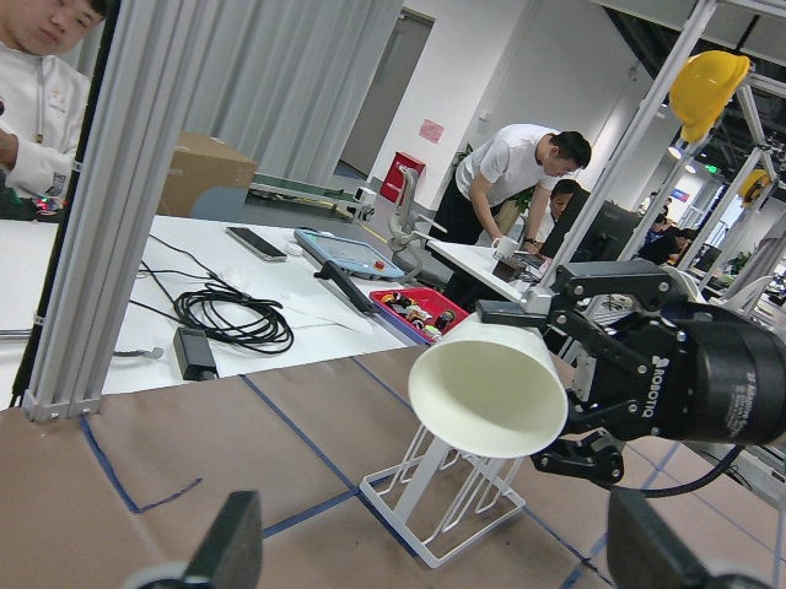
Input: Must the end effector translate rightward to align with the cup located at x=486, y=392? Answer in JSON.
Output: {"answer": true}
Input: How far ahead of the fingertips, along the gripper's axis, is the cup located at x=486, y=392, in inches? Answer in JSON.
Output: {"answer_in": 6.8}
